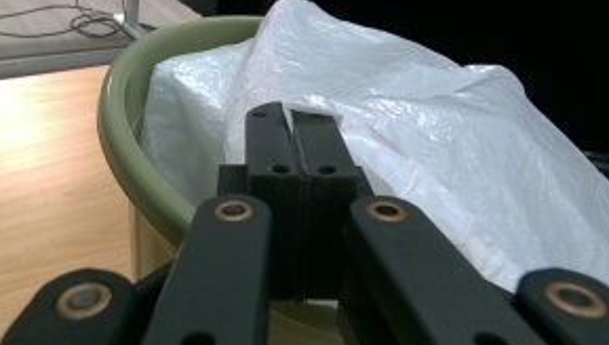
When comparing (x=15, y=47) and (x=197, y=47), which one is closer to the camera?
(x=197, y=47)

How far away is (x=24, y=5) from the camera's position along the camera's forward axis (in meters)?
1.98

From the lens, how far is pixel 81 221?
0.36 metres

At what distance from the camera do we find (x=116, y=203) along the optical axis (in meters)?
0.39

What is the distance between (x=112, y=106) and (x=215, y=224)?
10.6cm

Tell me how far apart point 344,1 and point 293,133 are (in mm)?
1627

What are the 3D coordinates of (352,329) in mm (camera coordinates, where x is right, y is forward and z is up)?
(8, 82, -27)

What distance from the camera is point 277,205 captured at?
0.292ft

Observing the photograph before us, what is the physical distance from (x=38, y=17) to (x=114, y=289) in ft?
7.63

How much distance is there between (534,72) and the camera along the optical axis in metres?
1.21

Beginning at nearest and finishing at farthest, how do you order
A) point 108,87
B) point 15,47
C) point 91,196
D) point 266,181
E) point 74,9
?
point 266,181, point 108,87, point 91,196, point 15,47, point 74,9

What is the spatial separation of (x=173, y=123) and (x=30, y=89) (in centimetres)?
39.6

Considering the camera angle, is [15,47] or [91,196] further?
[15,47]

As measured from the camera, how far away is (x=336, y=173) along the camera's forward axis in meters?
0.09

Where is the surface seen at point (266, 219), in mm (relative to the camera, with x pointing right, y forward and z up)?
(-6, 74, -8)

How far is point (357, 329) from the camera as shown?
81 millimetres

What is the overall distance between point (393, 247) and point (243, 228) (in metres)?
0.02

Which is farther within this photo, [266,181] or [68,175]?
[68,175]

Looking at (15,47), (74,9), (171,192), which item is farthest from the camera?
(74,9)

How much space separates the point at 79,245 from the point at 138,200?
0.806 ft

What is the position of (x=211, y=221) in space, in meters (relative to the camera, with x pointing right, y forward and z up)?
(-0.015, 0.073, -0.008)

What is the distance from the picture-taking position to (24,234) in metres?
0.33

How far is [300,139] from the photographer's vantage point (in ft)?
0.35
